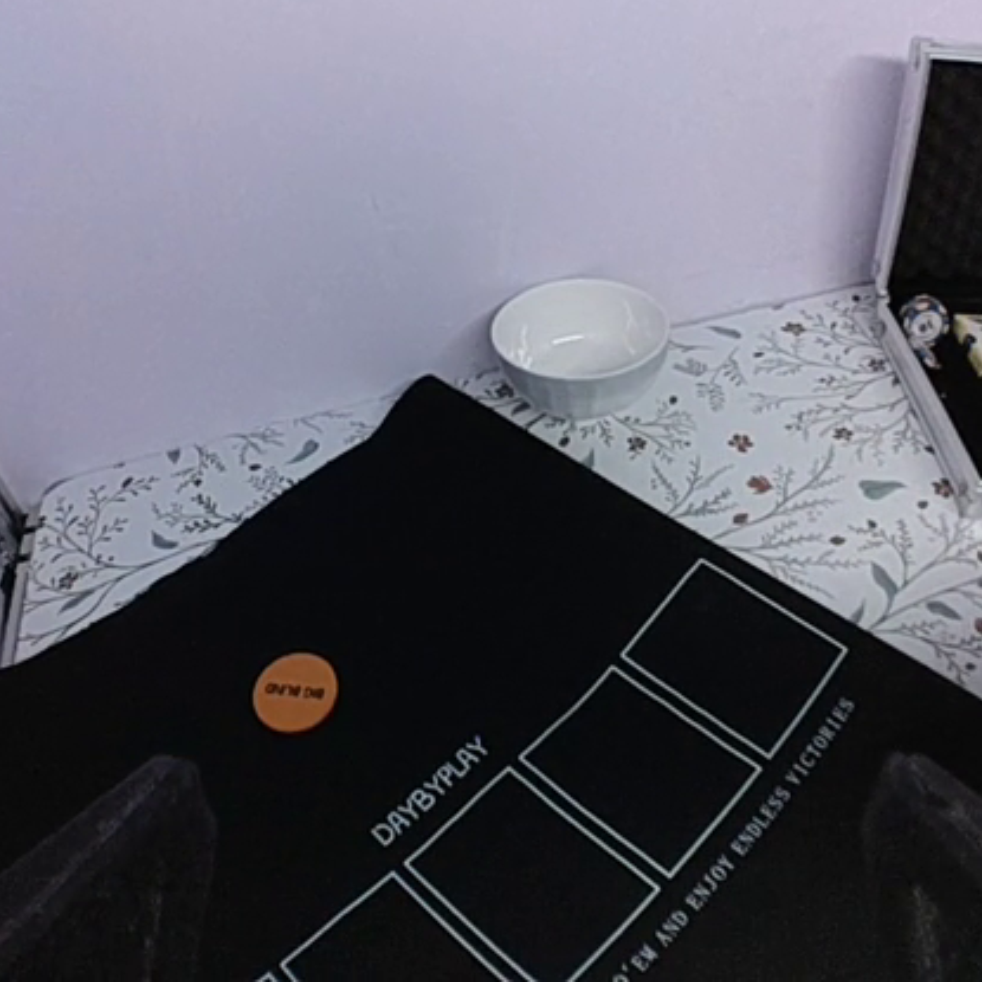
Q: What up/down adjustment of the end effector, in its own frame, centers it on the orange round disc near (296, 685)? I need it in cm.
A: down: 22.4
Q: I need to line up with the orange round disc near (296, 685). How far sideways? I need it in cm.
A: left: 13.0
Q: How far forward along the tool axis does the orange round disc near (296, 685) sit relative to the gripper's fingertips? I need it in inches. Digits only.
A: 9.4
